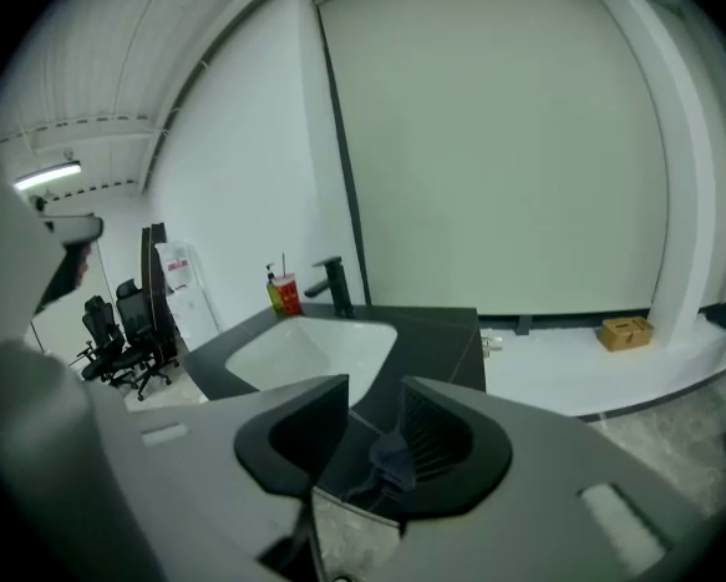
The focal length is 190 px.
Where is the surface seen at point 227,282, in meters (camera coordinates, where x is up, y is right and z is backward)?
(0.058, -0.989, -1.210)

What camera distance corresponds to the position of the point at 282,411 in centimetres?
6.5

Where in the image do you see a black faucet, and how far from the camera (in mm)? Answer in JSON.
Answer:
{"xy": [335, 283], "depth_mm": 545}

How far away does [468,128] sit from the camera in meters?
0.482

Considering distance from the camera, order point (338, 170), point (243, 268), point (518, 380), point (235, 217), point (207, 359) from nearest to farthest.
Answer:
point (207, 359), point (518, 380), point (338, 170), point (235, 217), point (243, 268)

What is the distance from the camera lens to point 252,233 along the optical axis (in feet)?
2.962

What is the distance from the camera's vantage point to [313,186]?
652 millimetres

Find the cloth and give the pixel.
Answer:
[394, 459]

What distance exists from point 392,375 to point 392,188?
2.299 feet

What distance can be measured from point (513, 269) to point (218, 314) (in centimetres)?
213.9

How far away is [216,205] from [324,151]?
0.857m

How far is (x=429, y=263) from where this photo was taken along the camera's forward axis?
2.509 ft

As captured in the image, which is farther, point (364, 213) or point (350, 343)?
point (364, 213)

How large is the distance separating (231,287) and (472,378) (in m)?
1.477

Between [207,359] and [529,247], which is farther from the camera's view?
[529,247]

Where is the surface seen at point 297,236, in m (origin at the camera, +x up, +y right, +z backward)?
(0.236, -0.288, -0.774)

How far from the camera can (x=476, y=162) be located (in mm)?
523

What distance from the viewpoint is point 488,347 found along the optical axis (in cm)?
69.2

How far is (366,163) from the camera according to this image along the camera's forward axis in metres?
0.708
